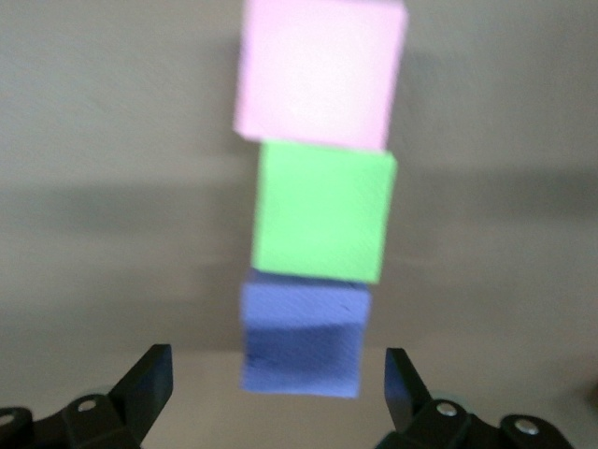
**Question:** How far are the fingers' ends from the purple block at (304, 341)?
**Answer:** 1.6 centimetres

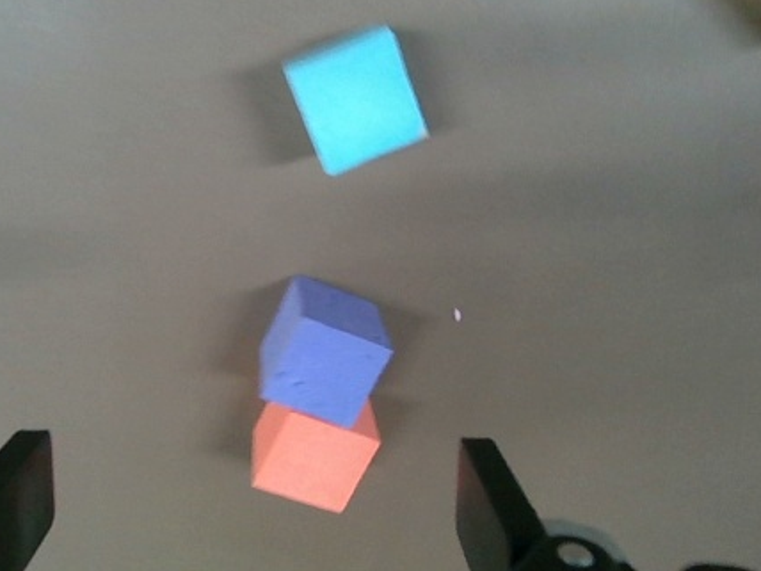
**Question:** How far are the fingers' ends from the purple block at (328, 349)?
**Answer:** 24.6 centimetres

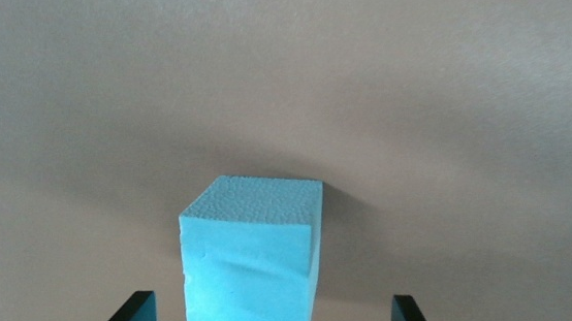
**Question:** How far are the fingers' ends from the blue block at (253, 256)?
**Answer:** 2.6 centimetres

